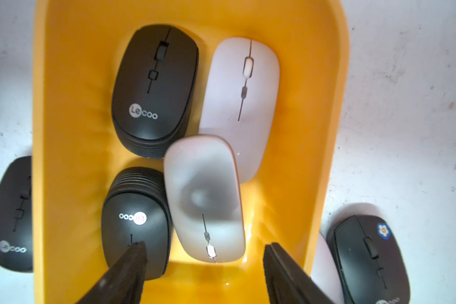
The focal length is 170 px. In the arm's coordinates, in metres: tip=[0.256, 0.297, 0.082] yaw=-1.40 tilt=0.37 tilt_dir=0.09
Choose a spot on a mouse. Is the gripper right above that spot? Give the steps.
Mouse: pixel (204, 200)
Spot straight below the gripper: (209, 219)
Gap right in the image ≈ -0.004 m
Gap up in the image ≈ 0.014 m
Image right, in the arm's axes = (cos(yaw), sin(yaw)) = (cos(-1.40), sin(-1.40)) = (0.170, -0.985)
Image up, in the arm's axes = (-sin(yaw), cos(yaw)) = (0.985, 0.170)
Move = gap right · image right + gap up · image up = -0.004 · (0.170, -0.985) + 0.014 · (0.985, 0.170) = (0.013, 0.006) m
Goal = tip + move = (0.256, 0.297) + (0.013, 0.006) = (0.269, 0.303) m
Length of the move = √(0.013² + 0.006²) = 0.014 m
Lined up (within 0.02 m)? 0.014 < 0.02, so yes
